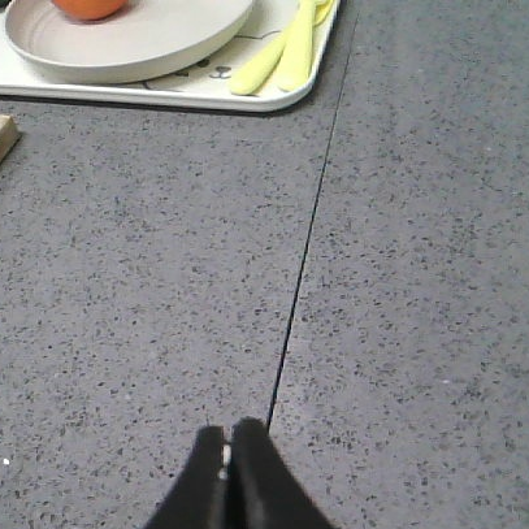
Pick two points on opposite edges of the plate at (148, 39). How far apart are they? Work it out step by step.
Actual size ≈ 16.8 cm
Edge pixels: (9, 41), (226, 41)
Size in pixels = 226 - 9 = 217 px
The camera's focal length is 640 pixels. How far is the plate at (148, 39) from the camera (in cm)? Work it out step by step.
Distance = focal length × actual size / size in pixels = 640 × 16.8 / 217 = 49.5 cm
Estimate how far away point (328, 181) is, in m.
0.38
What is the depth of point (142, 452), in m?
0.28
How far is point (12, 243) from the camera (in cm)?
37.5
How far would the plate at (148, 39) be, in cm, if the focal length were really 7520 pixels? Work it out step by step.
Distance = focal length × actual size / size in pixels = 7520 × 16.8 / 217 = 582.2 cm
